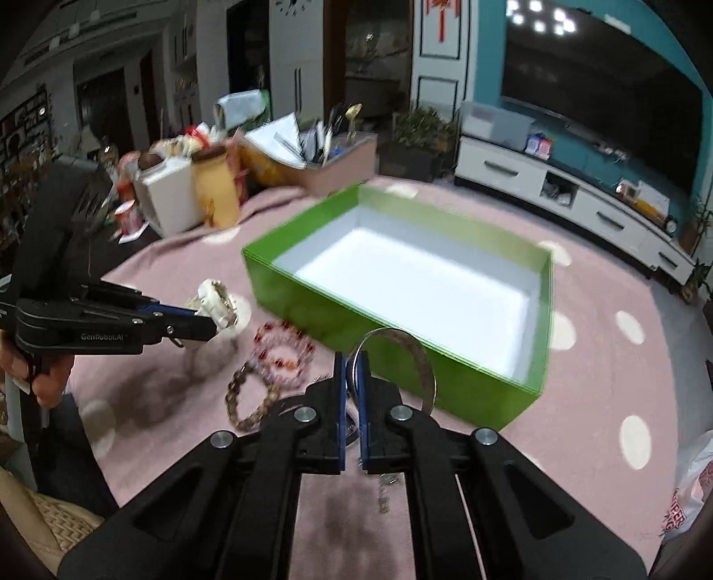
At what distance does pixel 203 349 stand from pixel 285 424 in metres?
0.22

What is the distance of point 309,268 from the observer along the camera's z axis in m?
0.34

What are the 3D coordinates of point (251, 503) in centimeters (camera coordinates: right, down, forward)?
(-2.2, 4.6, 4.3)

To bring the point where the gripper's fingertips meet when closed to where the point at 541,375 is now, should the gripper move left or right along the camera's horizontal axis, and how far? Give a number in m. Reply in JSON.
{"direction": "right", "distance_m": 0.125}

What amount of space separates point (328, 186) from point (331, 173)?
0.03 meters

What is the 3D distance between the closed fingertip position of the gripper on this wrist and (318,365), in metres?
0.12

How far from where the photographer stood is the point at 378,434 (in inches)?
2.90

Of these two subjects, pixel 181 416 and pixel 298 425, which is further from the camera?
pixel 181 416

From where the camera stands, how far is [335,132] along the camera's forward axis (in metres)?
0.52

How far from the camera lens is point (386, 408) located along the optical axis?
0.282ft

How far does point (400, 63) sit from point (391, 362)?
166.00 inches

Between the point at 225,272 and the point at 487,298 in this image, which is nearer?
the point at 487,298

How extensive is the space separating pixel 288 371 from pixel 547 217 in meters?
1.88

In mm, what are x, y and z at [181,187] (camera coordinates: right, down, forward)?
(-296, -176, 381)

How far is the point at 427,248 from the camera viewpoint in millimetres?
359

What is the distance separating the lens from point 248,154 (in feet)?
1.46

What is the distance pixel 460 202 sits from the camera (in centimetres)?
49.6

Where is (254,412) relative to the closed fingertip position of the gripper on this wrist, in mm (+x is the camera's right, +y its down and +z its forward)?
(-76, 56, 54)

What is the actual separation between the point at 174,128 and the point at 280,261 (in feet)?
14.97

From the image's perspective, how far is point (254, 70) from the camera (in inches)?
110.44

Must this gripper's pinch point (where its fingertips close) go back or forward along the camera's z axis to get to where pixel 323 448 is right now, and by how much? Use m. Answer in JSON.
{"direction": "back", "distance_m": 0.061}

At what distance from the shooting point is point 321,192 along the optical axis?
494 millimetres

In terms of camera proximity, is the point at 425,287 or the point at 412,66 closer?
the point at 425,287

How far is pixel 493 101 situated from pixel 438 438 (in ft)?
7.11

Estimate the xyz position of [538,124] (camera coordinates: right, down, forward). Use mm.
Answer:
(1291, -1145, 1313)

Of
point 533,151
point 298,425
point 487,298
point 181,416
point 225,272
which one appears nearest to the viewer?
point 298,425

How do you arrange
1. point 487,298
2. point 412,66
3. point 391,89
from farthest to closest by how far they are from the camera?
point 391,89 > point 412,66 > point 487,298
